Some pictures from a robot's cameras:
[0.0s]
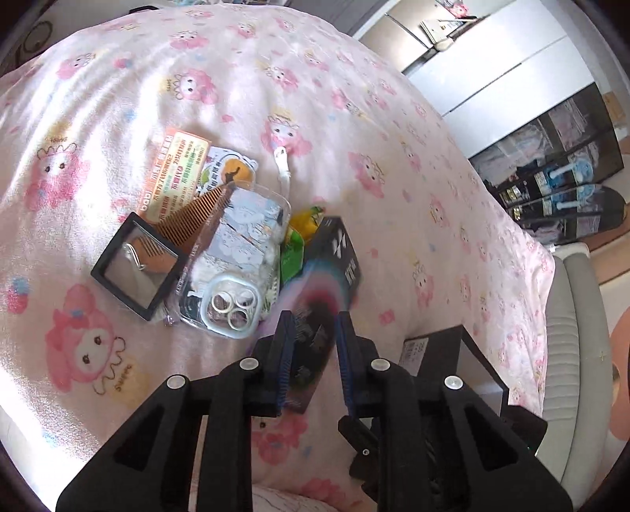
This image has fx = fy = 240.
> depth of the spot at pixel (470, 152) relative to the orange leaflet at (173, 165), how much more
123.5 centimeters
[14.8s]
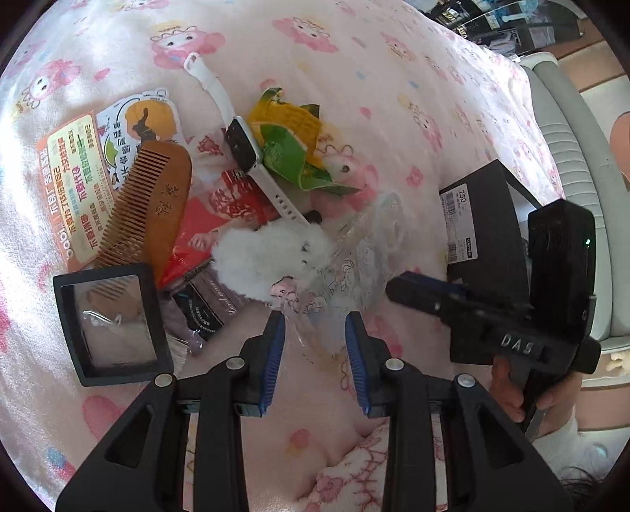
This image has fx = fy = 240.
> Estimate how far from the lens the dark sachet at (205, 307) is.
14.4 centimeters
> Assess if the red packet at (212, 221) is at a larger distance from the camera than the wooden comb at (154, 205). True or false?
True
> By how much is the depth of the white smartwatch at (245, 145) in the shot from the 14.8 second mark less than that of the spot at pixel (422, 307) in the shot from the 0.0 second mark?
17.7 centimeters
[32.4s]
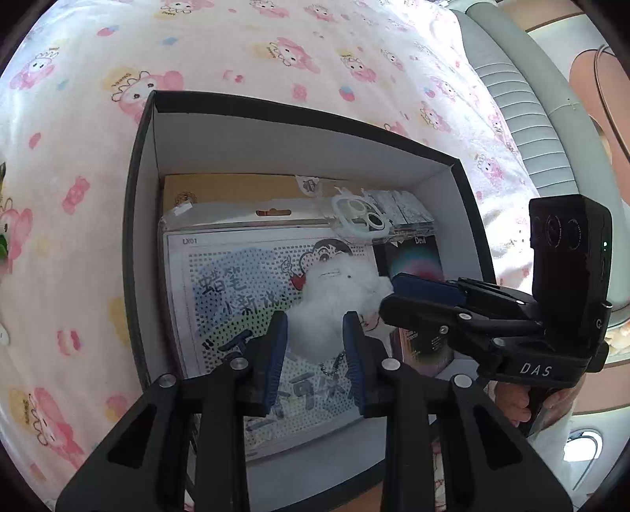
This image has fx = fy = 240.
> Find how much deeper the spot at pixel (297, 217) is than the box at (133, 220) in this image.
10.4 centimeters
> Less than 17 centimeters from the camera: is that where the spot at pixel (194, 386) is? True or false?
True
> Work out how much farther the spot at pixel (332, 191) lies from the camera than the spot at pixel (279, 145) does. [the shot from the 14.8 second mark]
5.7 centimeters
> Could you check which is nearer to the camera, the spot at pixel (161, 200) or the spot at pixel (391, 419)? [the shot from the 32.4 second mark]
The spot at pixel (391, 419)
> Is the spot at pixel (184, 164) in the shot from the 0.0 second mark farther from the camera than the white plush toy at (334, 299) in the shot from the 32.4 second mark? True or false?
True
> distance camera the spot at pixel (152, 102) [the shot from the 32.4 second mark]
8.6 centimeters
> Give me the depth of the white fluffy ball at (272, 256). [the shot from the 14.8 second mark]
12.2 centimeters
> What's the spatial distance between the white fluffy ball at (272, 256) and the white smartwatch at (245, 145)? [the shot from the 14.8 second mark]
9.2 centimeters
